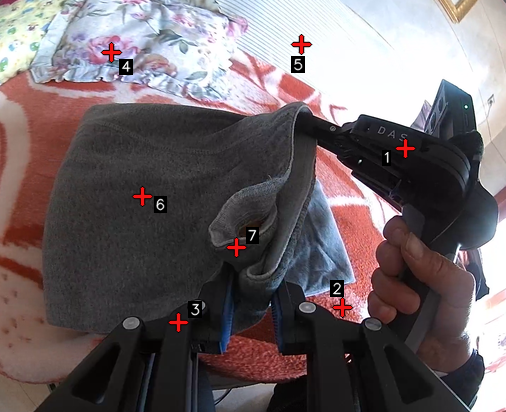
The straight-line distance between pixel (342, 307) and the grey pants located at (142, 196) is 28.3 centimeters.
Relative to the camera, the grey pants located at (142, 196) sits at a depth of 14.5 centimeters.
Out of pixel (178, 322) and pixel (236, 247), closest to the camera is pixel (178, 322).
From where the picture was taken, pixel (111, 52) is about 27.0 centimeters away.
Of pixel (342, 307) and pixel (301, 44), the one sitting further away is pixel (301, 44).
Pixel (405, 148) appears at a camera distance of 10.0 centimeters.
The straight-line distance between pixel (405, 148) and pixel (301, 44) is 56.7 centimeters.
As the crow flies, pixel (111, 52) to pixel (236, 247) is 43.5 centimeters.
